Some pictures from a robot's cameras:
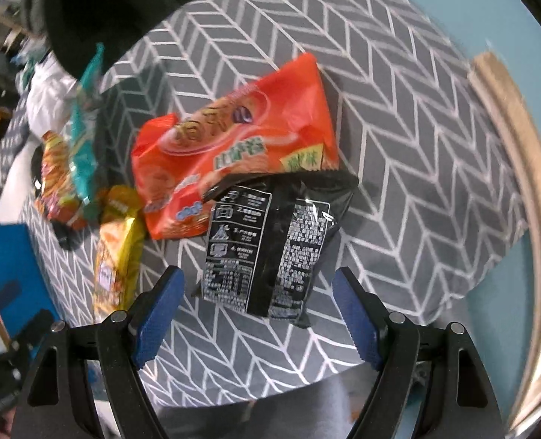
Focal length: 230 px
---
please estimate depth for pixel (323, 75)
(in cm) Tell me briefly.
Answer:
Approximately 14.3 cm.
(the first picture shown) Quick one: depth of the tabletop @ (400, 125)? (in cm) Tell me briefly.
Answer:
13.6 cm or so.
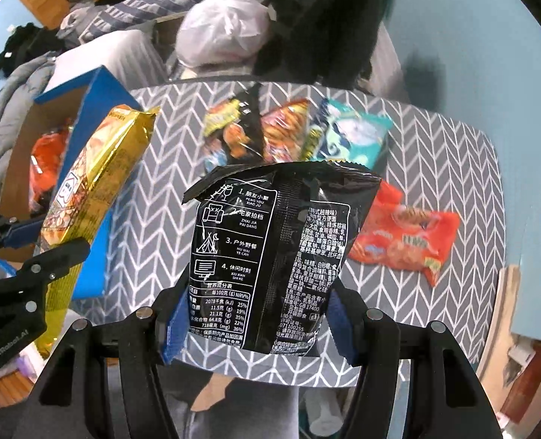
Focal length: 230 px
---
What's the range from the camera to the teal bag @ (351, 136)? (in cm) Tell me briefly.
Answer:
Around 24.8 cm.
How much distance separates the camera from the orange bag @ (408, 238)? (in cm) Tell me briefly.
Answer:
Roughly 22.6 cm from the viewpoint.
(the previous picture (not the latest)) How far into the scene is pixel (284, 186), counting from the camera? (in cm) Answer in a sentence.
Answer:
I'd estimate 13.0 cm.
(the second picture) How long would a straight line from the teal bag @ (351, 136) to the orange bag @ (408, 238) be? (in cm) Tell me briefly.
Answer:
Best guess: 13.3 cm.
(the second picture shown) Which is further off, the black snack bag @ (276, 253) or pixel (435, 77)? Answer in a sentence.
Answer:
Pixel (435, 77) lies farther out.
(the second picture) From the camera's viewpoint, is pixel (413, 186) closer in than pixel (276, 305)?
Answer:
no
